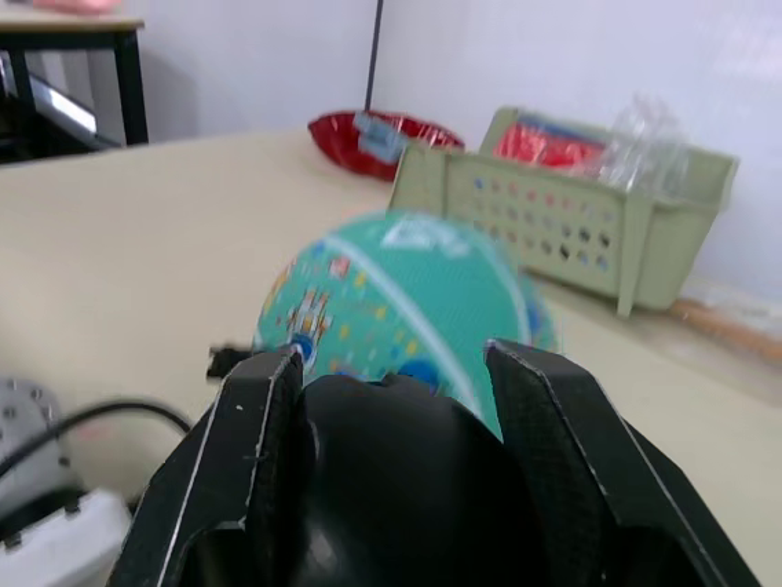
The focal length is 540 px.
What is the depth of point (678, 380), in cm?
43.6
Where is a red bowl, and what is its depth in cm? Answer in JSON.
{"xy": [333, 131], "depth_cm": 80.1}
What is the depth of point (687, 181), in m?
0.548
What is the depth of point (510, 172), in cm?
50.6
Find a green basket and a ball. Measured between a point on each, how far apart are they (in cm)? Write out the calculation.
Green basket: pixel (606, 240), depth ≈ 48.5 cm
Ball: pixel (404, 292), depth ≈ 24.2 cm
Offset across the image ≈ 22.2 cm
Depth offset = 48.5 - 24.2 = 24.3 cm
Total distance = sqrt(offset across the image^2 + depth offset^2) = sqrt(22.2^2 + 24.3^2) = 32.9 cm
